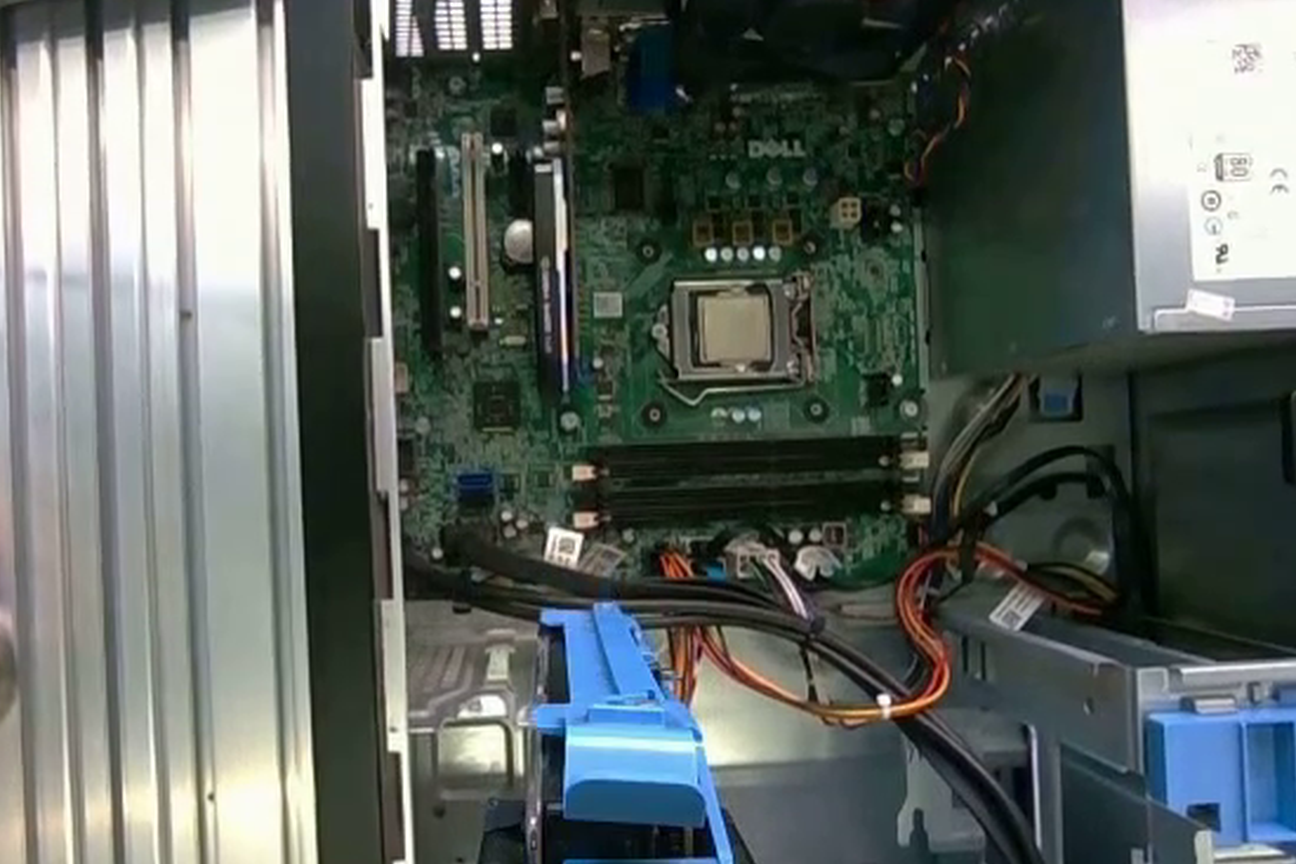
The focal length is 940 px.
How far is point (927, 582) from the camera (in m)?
0.416
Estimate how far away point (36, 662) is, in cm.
42.9
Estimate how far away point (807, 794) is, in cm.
44.2
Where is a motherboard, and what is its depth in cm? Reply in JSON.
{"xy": [658, 328], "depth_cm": 42.1}
